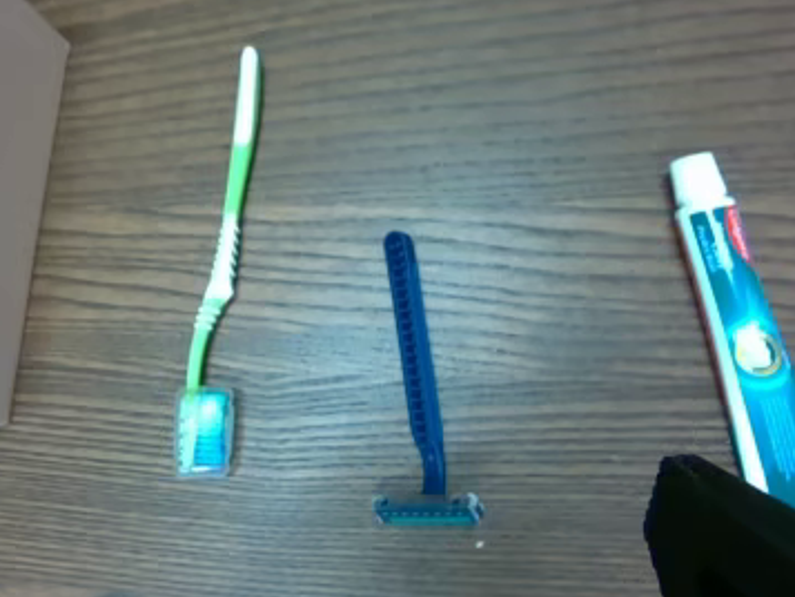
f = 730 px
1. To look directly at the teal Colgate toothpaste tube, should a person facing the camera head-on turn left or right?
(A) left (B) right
A
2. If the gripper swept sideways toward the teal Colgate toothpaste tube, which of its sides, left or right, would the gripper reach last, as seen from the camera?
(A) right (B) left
A
